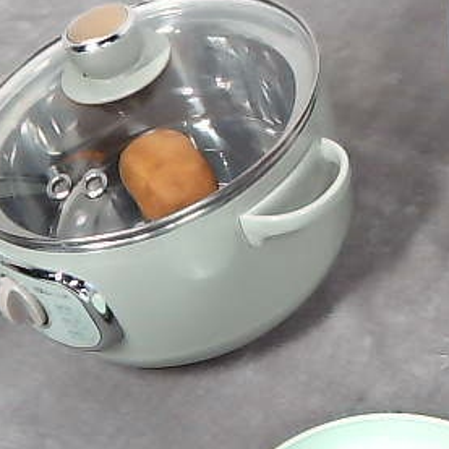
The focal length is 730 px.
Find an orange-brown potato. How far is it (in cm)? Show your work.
Location: (166, 172)
Edge pixels: (130, 191), (199, 151)
Size in pixels = sqrt((199 - 130)^2 + (191 - 151)^2) = 80 px
Real size: about 5.4 cm
Distance from the camera = focal length * real size / size in pixels = 730 * 5.4 / 80 = 49.3 cm
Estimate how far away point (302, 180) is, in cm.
41.4
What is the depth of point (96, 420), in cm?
49.2
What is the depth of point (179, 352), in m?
0.458
